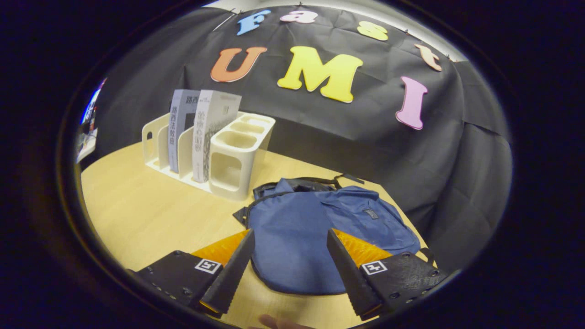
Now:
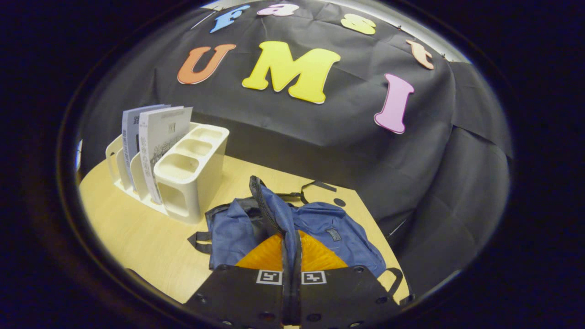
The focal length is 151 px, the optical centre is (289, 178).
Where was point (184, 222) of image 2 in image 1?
[230, 199]
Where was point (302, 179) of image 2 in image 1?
[333, 172]
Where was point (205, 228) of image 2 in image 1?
[253, 203]
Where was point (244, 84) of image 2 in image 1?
[279, 84]
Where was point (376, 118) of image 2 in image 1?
[398, 115]
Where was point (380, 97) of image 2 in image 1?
[399, 97]
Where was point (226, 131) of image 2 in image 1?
[273, 120]
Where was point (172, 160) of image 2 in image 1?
[226, 135]
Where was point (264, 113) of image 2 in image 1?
[300, 110]
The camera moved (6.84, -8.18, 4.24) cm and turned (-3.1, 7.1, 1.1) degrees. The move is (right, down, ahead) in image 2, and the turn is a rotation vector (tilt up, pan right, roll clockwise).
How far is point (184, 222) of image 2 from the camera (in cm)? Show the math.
Match in image 1: (230, 199)
Lens distortion: too large to triangulate
Depth ≈ 29.0 cm
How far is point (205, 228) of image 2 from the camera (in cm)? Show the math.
Match in image 1: (253, 203)
Lens distortion: too large to triangulate
Depth ≈ 30.0 cm
